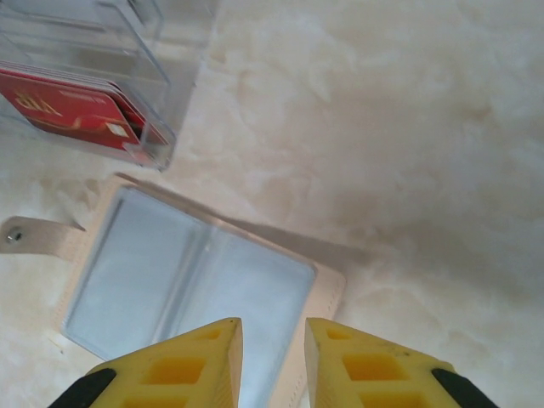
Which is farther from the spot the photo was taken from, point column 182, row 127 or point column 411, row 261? Point column 182, row 127.
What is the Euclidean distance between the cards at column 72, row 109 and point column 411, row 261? 19.9 centimeters.
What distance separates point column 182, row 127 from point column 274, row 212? 8.0 centimeters.
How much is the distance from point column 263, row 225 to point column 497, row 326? 12.8 centimeters.
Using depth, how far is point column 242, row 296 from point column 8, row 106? 21.7 centimeters.
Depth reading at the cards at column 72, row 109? 18.0 centimeters.
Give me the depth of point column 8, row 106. 23.8 centimeters.
